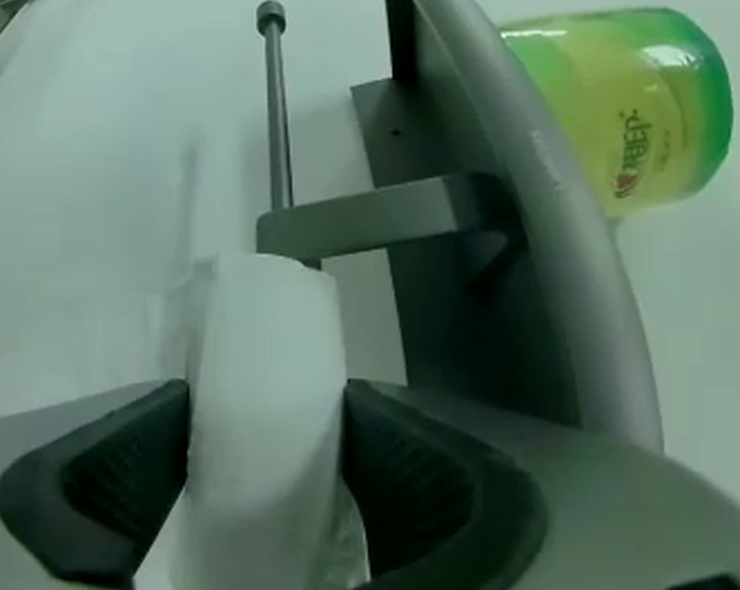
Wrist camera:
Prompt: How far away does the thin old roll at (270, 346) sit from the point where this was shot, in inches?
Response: 3.6 inches

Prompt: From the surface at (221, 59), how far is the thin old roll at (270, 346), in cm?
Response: 28.9 centimetres

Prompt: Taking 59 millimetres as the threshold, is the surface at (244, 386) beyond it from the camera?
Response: yes

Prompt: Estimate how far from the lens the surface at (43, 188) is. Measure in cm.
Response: 21.8 centimetres

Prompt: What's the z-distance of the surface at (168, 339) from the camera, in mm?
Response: 179 millimetres

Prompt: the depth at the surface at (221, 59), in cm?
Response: 23.6 centimetres

